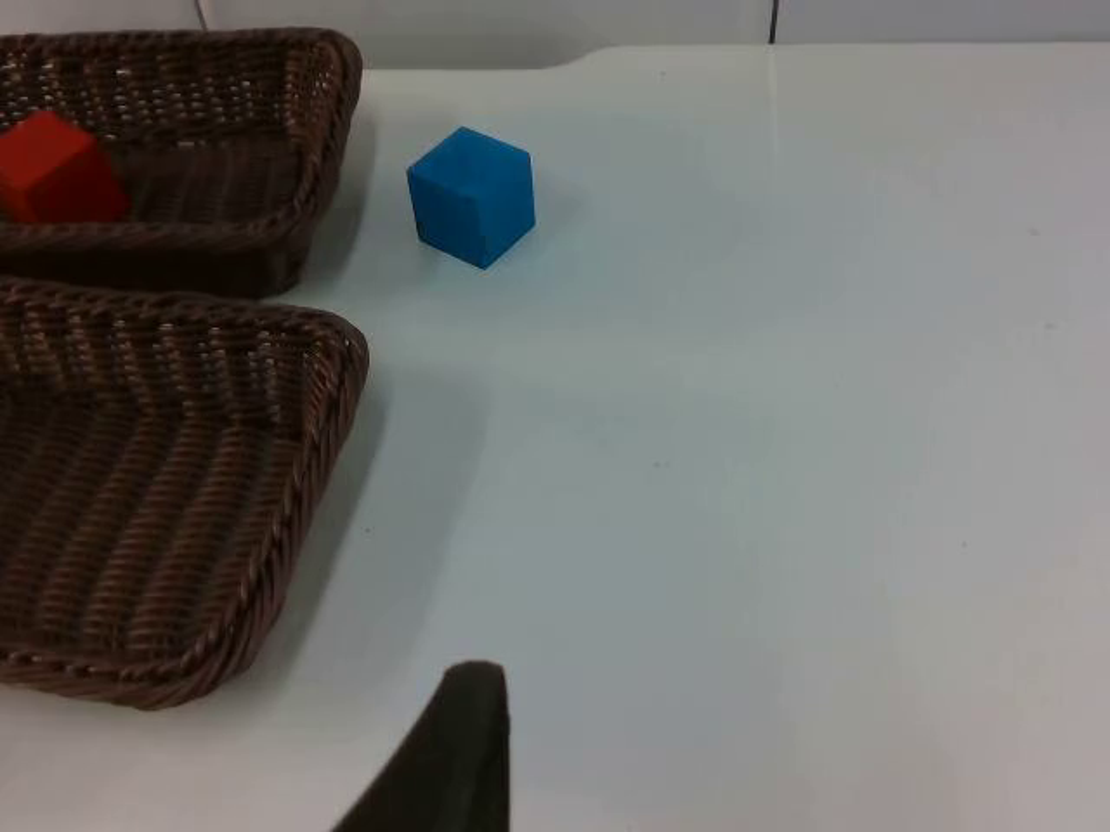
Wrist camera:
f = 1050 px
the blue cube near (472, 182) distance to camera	22 inches
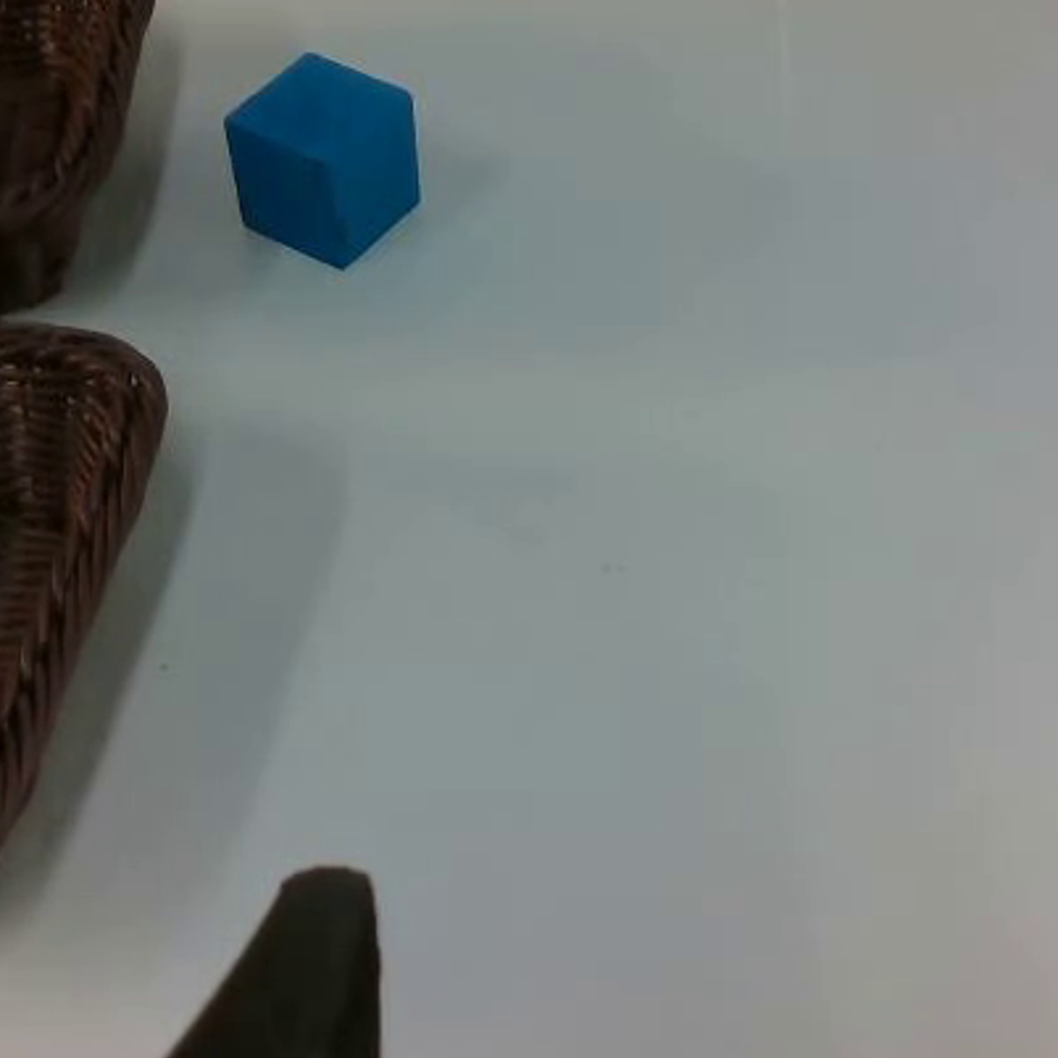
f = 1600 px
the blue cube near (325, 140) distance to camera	22 inches
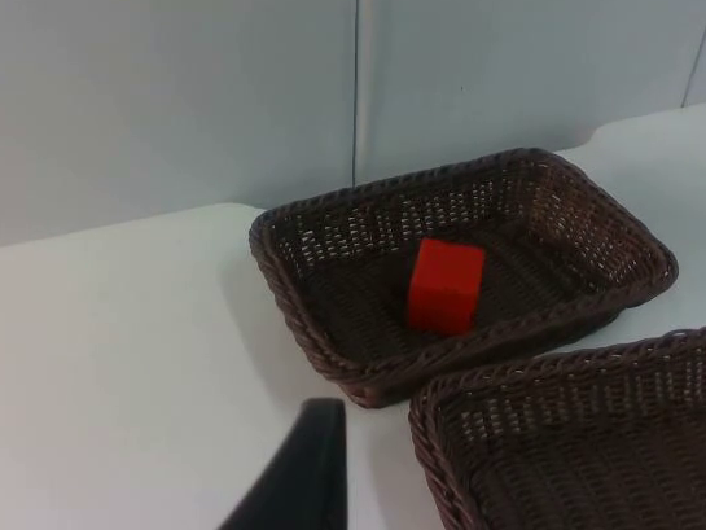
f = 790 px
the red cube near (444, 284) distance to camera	22 inches
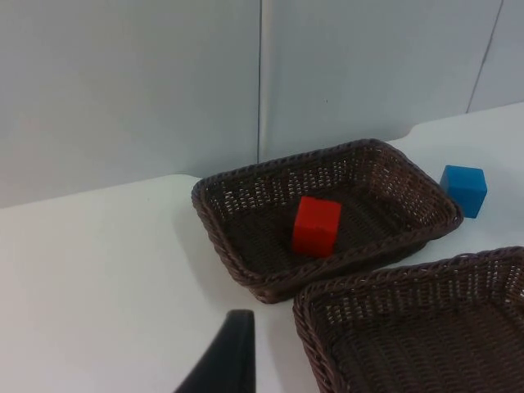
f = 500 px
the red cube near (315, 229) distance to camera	22 inches
